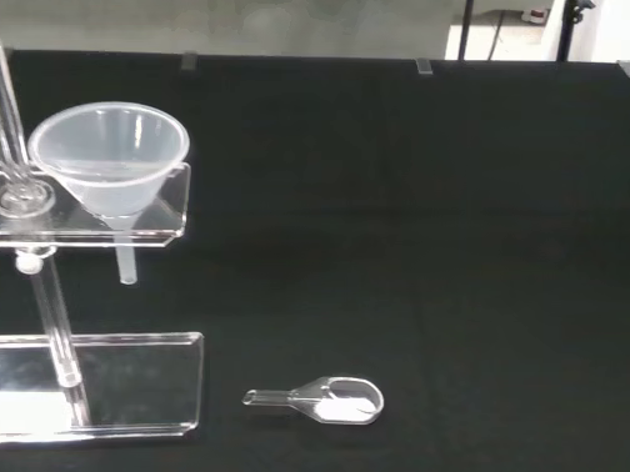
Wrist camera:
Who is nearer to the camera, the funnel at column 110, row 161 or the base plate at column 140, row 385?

funnel

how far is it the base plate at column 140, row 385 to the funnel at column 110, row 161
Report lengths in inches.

7.8

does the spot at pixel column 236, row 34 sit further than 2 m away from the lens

No.

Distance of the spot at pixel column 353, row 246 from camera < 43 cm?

No.

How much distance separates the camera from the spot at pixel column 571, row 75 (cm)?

103.2

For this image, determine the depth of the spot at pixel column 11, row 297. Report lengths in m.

0.667

